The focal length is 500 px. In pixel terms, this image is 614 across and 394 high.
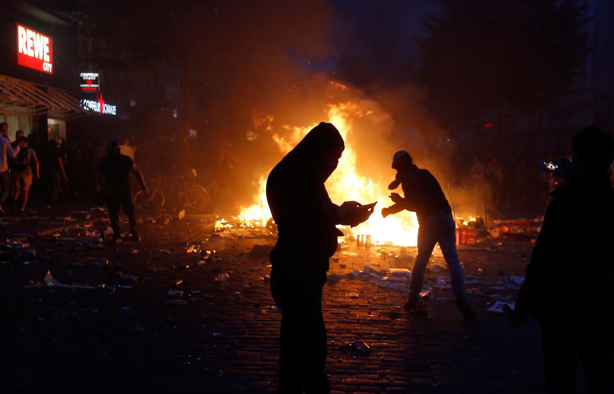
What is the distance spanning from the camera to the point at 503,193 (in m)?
21.7

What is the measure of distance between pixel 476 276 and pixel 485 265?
1.06 metres

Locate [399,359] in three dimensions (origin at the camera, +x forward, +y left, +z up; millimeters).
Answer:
(4672, -870, -1535)

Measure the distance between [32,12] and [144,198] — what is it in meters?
10.2

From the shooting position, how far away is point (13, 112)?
65.9ft

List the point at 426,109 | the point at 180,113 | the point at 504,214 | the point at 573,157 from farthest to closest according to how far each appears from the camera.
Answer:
the point at 180,113 > the point at 426,109 > the point at 504,214 > the point at 573,157

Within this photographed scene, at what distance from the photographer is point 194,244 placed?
11.2 metres

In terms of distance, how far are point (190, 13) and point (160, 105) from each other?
55.4ft

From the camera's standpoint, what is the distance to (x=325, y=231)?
10.1 feet

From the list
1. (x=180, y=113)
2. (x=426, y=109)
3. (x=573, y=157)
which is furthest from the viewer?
(x=180, y=113)

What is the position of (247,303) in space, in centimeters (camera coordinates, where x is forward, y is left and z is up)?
(655, 79, -141)

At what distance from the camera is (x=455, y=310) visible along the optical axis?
638 centimetres

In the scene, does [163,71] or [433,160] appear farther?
[163,71]

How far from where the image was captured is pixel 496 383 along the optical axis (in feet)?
13.7

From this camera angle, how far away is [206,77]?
83.4ft

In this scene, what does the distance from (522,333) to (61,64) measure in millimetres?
23882

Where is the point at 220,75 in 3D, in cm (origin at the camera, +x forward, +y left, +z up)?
(2423, 420, 593)

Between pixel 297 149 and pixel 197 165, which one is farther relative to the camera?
pixel 197 165

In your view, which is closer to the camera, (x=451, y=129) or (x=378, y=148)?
(x=378, y=148)

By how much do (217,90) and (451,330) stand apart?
2221cm

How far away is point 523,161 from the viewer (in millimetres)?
22219

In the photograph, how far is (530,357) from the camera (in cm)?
480

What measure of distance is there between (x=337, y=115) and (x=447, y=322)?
13.9m
